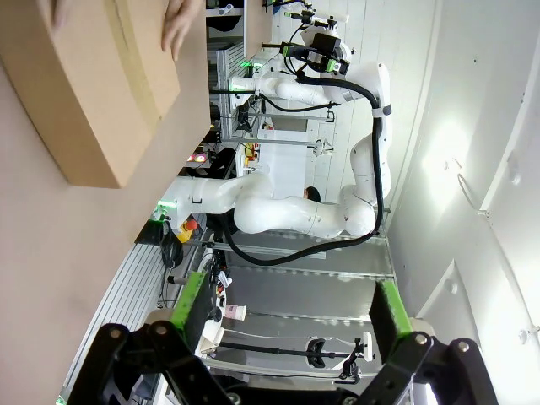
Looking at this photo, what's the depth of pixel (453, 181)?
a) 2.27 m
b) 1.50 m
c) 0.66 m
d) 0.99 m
a

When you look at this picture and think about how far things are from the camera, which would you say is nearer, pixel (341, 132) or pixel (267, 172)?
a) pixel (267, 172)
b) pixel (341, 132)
a

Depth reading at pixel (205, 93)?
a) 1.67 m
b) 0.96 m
b

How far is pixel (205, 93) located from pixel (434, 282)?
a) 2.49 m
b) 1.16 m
a

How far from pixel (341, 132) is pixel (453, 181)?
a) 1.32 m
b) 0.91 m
a

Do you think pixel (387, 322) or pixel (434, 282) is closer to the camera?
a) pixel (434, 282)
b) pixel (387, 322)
b

